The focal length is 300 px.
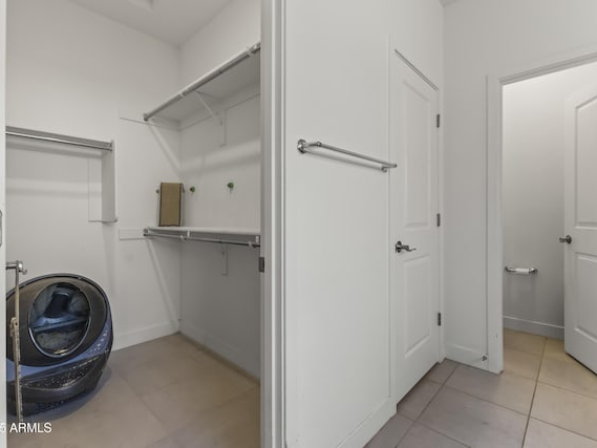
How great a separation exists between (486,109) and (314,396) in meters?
2.20

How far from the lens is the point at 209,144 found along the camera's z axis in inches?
105

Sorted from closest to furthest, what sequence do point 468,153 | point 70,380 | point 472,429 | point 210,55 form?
point 472,429
point 70,380
point 468,153
point 210,55

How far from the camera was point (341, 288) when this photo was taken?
4.37 feet

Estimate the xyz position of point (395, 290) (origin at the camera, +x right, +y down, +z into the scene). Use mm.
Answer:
(554, 377, 1681)

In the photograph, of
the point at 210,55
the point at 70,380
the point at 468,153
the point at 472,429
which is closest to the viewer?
the point at 472,429

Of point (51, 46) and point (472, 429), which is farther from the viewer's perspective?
point (51, 46)

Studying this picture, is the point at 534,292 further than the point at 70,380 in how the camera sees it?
Yes

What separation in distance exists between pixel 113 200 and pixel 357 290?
2132mm

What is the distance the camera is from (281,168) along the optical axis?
1094mm

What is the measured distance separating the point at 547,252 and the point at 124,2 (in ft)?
13.8

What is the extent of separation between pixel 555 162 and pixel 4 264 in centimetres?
364

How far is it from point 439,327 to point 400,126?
4.96ft

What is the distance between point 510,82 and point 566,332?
200 centimetres

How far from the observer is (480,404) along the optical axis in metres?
1.70

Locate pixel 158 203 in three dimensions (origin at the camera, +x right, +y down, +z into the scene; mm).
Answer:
(-1298, -197, 2867)

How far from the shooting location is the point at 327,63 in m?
1.26

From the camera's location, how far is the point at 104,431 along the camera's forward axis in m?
1.62

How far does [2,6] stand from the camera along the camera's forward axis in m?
0.69

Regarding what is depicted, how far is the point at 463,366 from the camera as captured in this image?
2.16 m

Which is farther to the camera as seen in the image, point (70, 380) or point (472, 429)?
point (70, 380)

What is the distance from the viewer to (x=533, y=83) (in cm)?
273

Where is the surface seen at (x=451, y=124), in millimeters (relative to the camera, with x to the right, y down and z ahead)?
(1194, -775, 2266)
